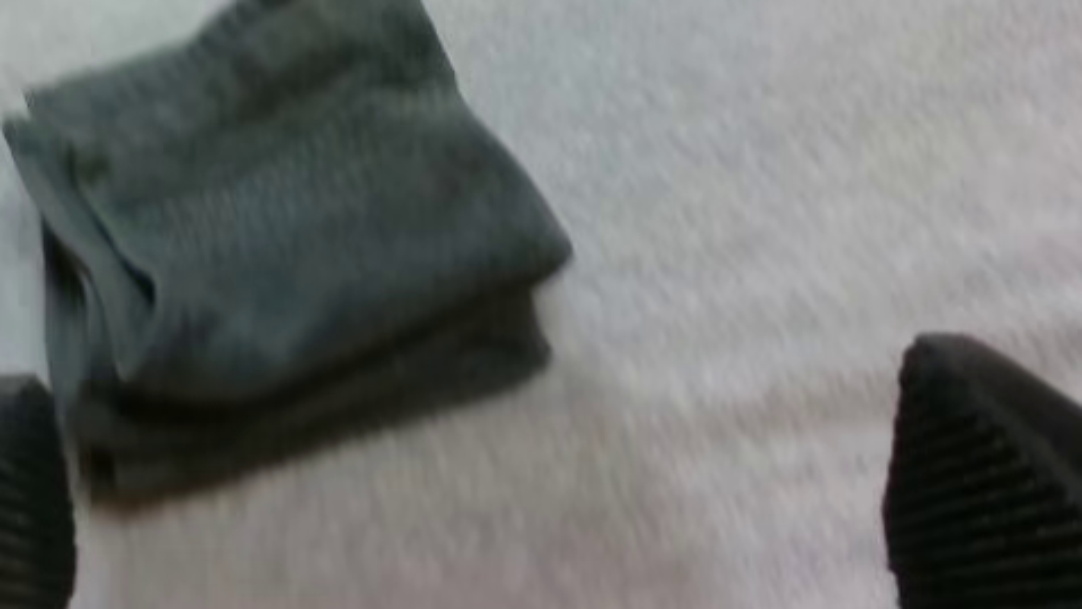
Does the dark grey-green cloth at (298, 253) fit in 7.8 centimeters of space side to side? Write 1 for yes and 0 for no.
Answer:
0
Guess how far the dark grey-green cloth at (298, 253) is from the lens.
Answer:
About 41.6 centimeters.
